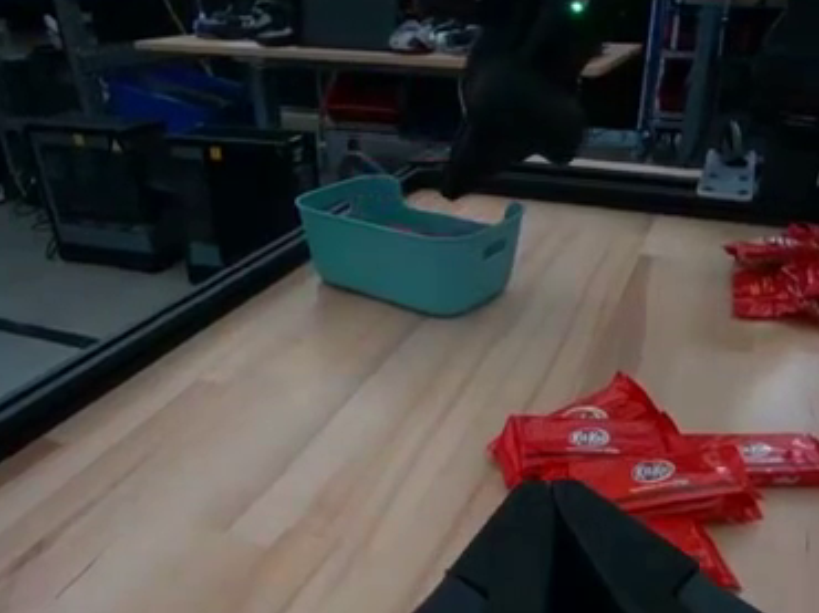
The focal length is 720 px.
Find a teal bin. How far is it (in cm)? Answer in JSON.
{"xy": [421, 260], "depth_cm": 46.6}
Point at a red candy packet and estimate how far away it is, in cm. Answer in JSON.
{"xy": [791, 461], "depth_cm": 33.5}
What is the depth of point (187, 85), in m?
3.096
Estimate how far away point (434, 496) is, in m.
0.326
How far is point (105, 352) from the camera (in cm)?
40.5
